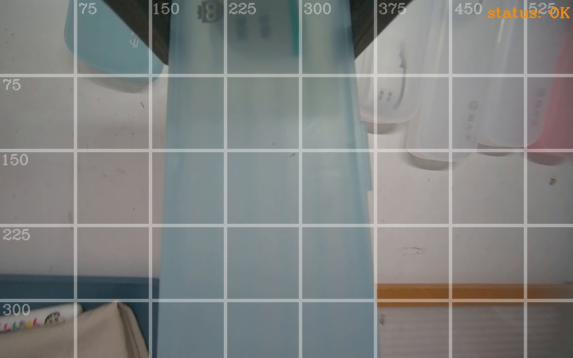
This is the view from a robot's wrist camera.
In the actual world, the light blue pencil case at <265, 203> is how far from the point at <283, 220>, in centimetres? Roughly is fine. 1 centimeter
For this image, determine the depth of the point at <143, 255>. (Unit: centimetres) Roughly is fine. 20 centimeters
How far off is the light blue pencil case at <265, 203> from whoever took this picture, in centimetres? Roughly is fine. 7 centimeters
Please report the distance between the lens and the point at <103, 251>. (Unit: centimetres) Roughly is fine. 19 centimeters
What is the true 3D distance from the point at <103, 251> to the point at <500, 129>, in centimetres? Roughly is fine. 44 centimeters
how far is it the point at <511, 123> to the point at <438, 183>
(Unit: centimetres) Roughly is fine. 11 centimeters
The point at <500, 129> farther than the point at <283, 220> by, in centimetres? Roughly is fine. 16 centimeters
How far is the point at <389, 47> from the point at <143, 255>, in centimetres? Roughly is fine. 32 centimeters
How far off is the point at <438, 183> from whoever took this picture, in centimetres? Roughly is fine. 23 centimeters
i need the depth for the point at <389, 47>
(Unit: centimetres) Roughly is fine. 21 centimeters
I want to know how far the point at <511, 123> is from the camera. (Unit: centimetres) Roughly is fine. 23 centimeters
